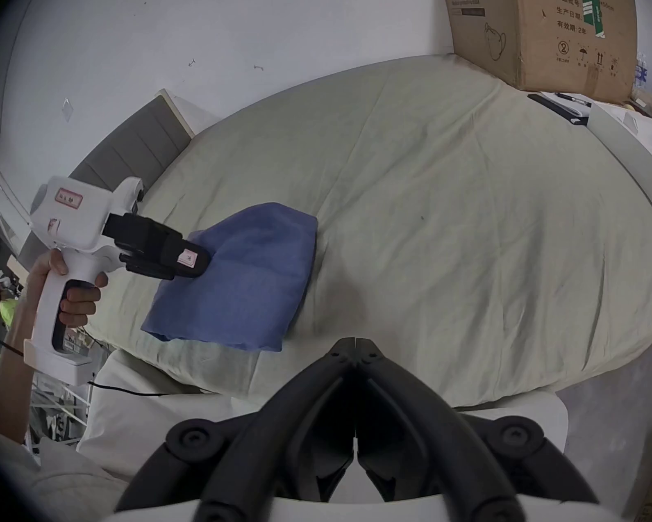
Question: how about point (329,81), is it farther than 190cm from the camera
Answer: no

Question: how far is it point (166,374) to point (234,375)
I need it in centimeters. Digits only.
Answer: 19.0

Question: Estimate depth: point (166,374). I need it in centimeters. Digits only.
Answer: 30.2

